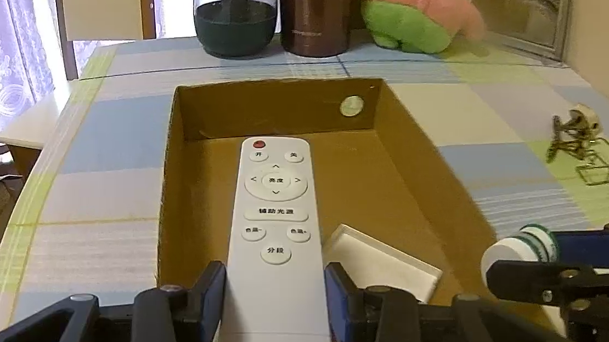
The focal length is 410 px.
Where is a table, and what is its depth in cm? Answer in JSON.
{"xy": [480, 108], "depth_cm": 48.3}
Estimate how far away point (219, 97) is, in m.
0.393
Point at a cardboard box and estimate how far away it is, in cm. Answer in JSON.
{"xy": [277, 97], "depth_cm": 40.3}
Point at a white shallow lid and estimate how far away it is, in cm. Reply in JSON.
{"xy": [387, 261], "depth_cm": 29.9}
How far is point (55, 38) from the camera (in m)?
1.320
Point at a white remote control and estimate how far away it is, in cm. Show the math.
Position in the image: (276, 239)
Edge pixels: (228, 256), (322, 258)
Size in pixels = √((322 − 228)² + (258 − 256)²) = 94 px
Actual size ≈ 3.6 cm
Distance = focal length × actual size ÷ size in pixels = 410 × 3.6 ÷ 94 = 15.7 cm
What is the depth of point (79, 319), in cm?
8.0
